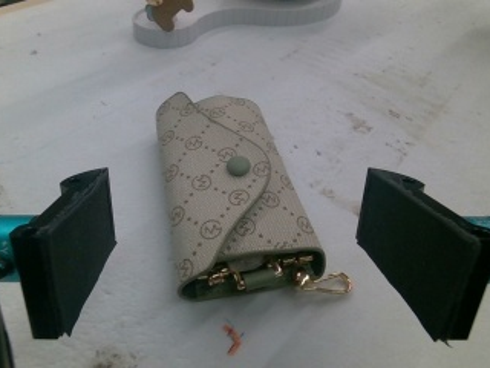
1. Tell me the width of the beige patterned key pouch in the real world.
around 5.5 cm
